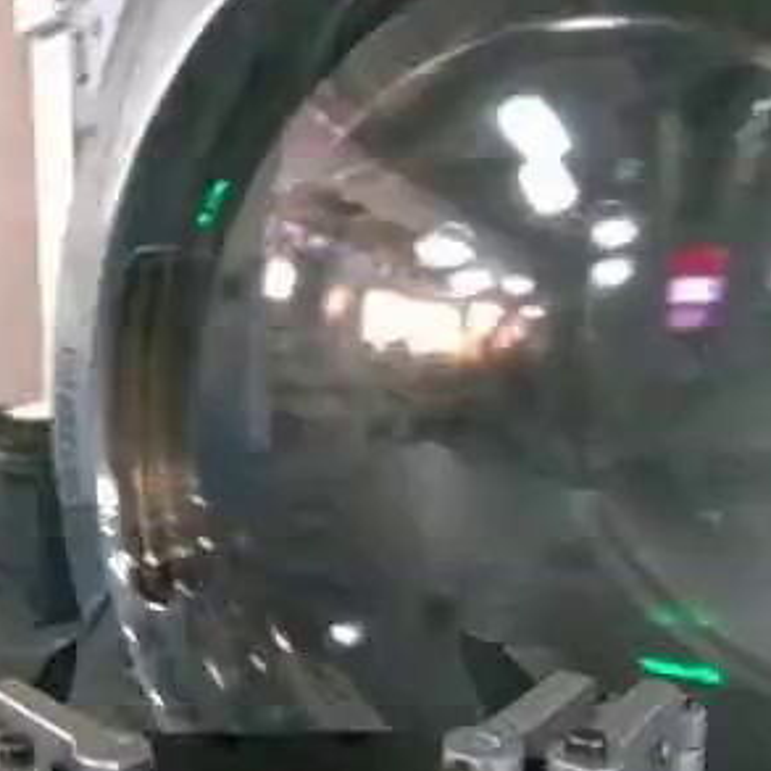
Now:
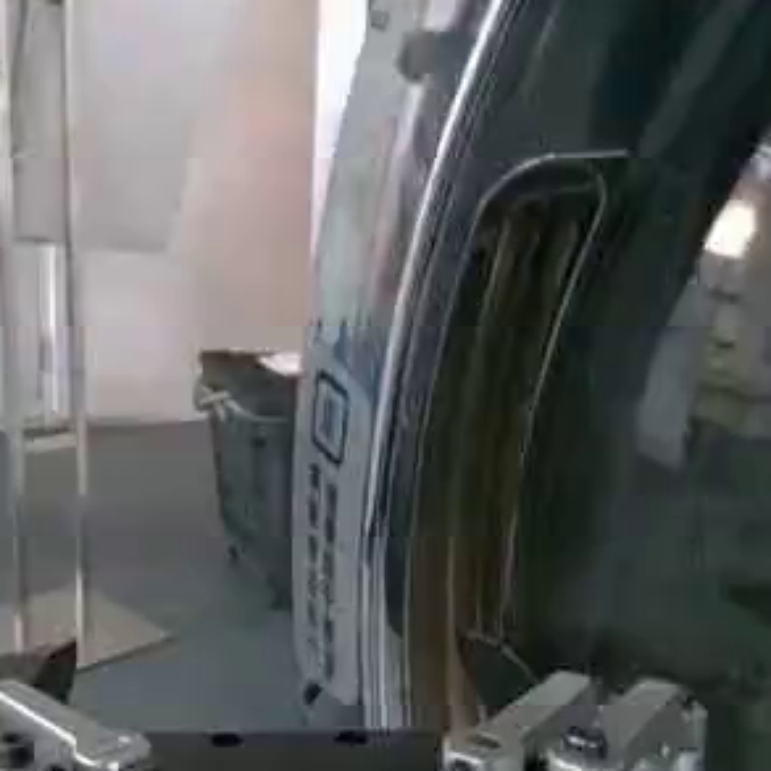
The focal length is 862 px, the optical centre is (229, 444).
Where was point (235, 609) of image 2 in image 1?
[1, 632]
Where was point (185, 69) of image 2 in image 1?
out of view
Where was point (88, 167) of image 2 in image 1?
out of view
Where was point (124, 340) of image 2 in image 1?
out of view
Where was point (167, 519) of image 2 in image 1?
out of view
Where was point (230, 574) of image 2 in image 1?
out of view
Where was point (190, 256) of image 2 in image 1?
out of view
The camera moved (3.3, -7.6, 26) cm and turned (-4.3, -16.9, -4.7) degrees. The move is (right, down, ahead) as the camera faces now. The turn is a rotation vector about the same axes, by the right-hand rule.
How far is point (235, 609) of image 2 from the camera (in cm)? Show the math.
Same point in image 1: (1, 632)
Lens distortion: small
Without the rotation = (1, 632) rotated by (4.3, 16.9, 4.7) degrees = (250, 551)
Shift in y = 551 - 609 = -58 px
Pixels from centre = 551 - 444 = 107 px
Depth = (focal length * move down - pixels from centre * move ahead) / shift = (862 * (-7.6) - 107 * 26) / (-58) = (-6551.2 - 2782) / (-58) = -9333.2 / (-58) = 160.9 cm
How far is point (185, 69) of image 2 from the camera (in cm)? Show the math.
Same point in image 1: out of view, so can't triangulate
Depth: about 144.0 cm
